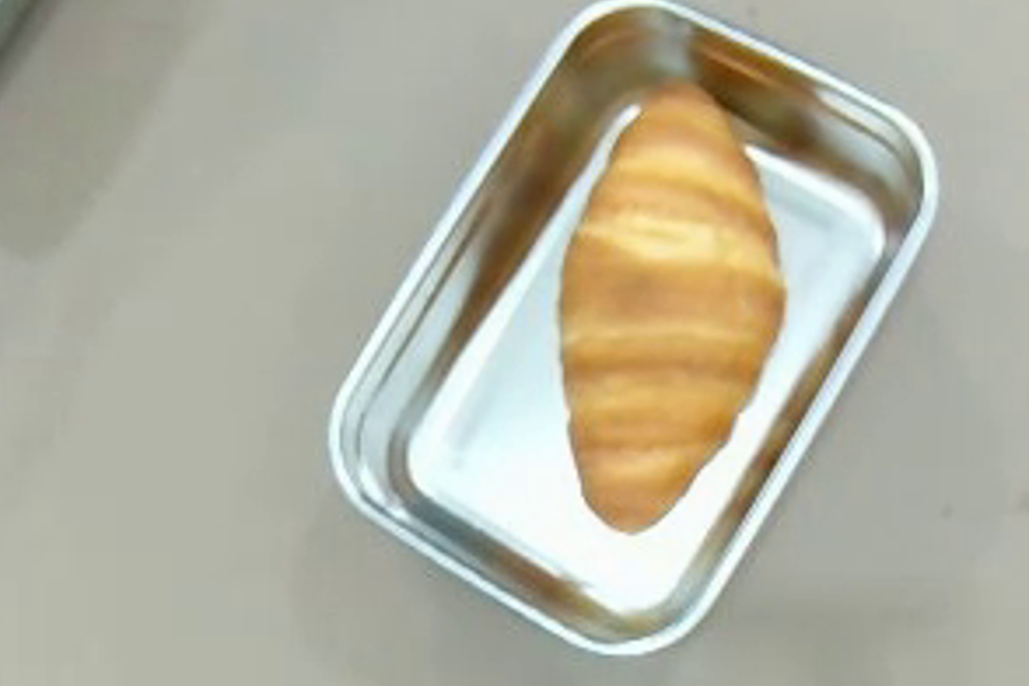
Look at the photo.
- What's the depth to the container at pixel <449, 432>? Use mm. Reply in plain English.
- The photo places the container at pixel <449, 432> at a depth of 429 millimetres.
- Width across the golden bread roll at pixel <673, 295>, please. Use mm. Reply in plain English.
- The golden bread roll at pixel <673, 295> is roughly 68 millimetres across.
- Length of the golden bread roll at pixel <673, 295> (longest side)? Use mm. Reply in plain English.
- Physically, the golden bread roll at pixel <673, 295> is about 135 millimetres in length.
